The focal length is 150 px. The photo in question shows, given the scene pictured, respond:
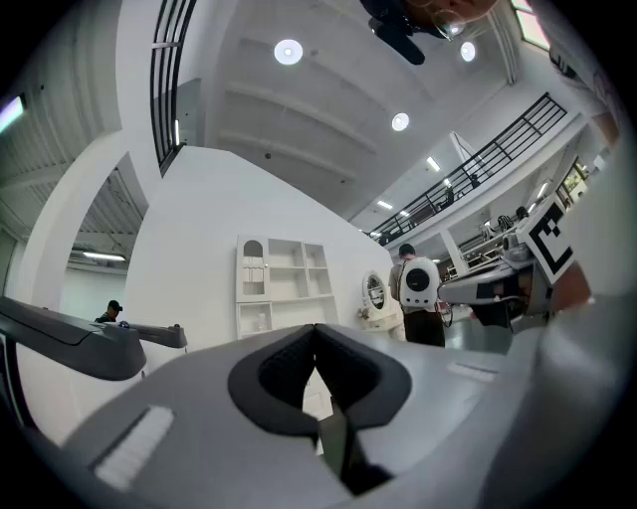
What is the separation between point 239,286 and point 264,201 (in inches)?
52.55

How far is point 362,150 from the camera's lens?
4.659m

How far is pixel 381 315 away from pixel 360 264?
0.890 metres

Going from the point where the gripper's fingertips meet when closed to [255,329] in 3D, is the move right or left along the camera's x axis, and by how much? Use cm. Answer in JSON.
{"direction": "left", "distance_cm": 60.3}

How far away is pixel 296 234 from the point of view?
2050mm

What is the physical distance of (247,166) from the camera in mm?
2142

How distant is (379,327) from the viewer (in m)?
1.755

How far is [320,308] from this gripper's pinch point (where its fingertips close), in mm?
1758

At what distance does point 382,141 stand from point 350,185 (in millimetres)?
2104

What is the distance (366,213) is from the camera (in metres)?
6.436

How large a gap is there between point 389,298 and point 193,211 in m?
3.140

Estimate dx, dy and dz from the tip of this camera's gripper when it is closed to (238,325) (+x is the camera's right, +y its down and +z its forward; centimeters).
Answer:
(-63.4, 52.8, 93.9)

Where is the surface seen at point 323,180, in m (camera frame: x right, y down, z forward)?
(0.279, -2.896, 5.628)

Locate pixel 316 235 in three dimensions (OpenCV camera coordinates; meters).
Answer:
(-0.014, -0.270, 2.246)

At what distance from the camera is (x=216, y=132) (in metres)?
3.136

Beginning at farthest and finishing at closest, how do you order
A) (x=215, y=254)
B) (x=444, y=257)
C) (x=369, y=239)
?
1. (x=444, y=257)
2. (x=369, y=239)
3. (x=215, y=254)

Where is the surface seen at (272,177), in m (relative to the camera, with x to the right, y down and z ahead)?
(-0.752, -1.274, 2.317)

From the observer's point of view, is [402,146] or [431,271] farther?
[402,146]

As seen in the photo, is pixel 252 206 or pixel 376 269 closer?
pixel 252 206

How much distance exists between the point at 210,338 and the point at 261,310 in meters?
0.546

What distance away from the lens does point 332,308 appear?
162.5 cm

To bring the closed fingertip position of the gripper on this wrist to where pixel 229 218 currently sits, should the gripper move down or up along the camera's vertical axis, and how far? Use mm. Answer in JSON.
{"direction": "up", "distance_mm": 472}

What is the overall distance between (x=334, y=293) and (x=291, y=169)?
4876mm

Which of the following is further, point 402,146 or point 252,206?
point 402,146

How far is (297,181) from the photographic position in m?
5.472

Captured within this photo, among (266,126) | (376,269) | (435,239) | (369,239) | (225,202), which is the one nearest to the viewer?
(225,202)

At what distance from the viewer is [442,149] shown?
4052 mm
